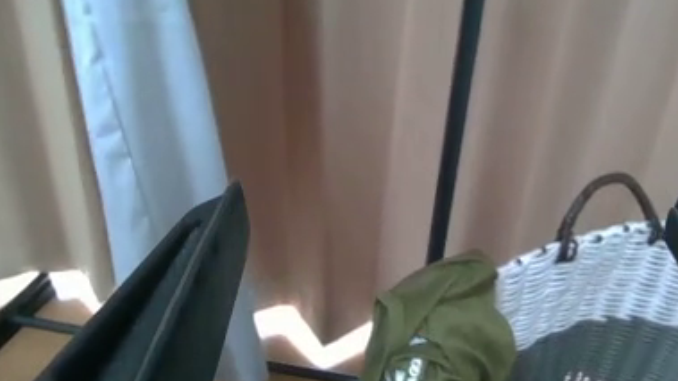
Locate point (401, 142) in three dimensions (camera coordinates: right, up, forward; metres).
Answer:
(0.099, 0.074, 0.908)

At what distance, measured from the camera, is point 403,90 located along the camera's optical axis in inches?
34.02

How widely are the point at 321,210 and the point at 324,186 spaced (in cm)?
4.5

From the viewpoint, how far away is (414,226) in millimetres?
985

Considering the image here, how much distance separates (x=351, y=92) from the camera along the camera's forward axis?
88.4 centimetres

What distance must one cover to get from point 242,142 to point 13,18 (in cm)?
33.3

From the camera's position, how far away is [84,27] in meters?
0.496

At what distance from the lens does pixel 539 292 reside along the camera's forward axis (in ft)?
1.973

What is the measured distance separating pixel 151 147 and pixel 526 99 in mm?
530

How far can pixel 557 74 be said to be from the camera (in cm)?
81.2

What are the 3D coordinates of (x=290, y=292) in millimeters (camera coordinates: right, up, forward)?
(-87, -191, 1093)

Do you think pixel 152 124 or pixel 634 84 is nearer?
pixel 152 124

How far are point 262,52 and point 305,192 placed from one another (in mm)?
239

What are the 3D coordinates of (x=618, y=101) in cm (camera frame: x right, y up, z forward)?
(41.1, 13.3, 82.5)

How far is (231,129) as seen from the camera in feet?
2.906

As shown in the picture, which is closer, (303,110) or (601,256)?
(601,256)

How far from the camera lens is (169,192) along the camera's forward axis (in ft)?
1.929

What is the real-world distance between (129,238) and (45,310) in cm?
62.3

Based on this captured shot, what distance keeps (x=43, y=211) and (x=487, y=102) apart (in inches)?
29.38

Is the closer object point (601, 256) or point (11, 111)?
point (601, 256)

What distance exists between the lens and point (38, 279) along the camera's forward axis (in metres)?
1.114
